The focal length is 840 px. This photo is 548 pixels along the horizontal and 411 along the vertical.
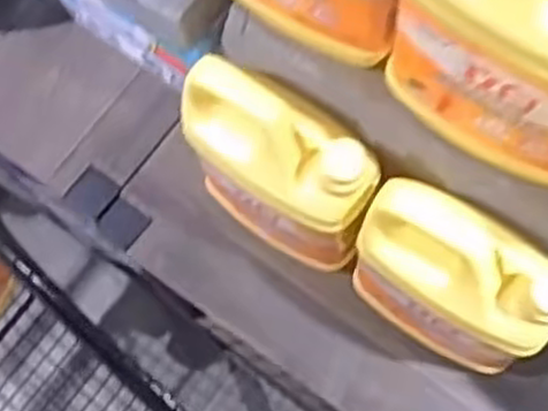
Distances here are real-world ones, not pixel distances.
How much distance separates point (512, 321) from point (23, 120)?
49.7 centimetres

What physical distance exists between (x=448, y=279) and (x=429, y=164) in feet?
0.303

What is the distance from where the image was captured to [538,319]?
52.4 centimetres

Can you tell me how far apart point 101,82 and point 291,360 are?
32.8cm

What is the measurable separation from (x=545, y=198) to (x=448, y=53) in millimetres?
156

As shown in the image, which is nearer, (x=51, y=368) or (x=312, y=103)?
(x=312, y=103)

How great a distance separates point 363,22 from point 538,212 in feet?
0.584

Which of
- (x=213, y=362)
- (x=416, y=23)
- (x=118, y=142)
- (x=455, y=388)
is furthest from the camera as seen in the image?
(x=213, y=362)

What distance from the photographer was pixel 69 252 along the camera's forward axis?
5.158 ft

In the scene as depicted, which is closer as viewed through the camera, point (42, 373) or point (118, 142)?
point (118, 142)

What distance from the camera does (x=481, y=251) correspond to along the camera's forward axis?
526mm

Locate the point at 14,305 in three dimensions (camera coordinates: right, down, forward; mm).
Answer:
(-352, 136, 1160)

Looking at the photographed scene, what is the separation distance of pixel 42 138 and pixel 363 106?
1.179ft

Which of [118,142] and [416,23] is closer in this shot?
[416,23]

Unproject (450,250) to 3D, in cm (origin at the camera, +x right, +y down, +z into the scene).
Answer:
(11.3, 2.9, 53.5)

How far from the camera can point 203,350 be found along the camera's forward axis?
5.088 feet

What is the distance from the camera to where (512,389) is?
0.698 meters

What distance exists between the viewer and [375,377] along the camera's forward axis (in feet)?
2.362

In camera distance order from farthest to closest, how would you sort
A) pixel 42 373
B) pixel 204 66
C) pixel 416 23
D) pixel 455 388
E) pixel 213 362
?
pixel 213 362, pixel 42 373, pixel 455 388, pixel 204 66, pixel 416 23

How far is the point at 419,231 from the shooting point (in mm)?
543

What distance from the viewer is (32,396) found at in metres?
1.125

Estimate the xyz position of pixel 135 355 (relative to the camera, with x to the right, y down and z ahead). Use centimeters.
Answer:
(-24.9, 26.9, 152.8)

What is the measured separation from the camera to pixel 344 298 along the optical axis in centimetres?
73.2
